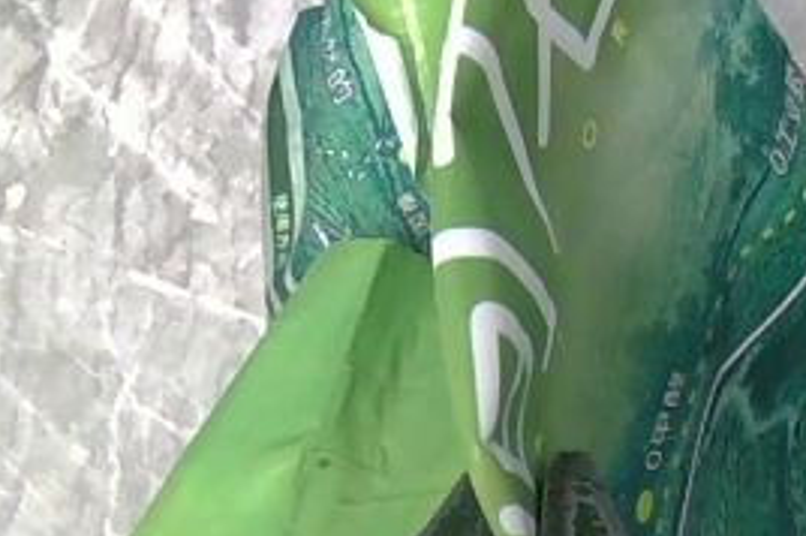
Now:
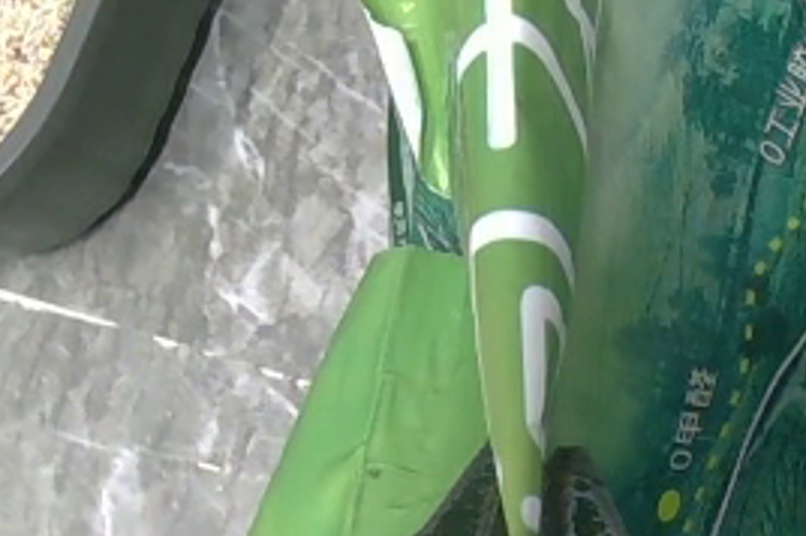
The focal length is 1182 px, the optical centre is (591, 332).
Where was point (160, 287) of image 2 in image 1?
out of view
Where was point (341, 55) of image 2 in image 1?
out of view
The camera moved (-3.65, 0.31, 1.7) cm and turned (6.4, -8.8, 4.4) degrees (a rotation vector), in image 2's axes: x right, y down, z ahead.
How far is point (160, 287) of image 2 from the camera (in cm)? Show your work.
In image 1: out of view, so can't triangulate
Depth by eye ≈ 36.1 cm
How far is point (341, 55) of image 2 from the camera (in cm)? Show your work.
In image 1: out of view, so can't triangulate
Depth by eye ≈ 36.7 cm
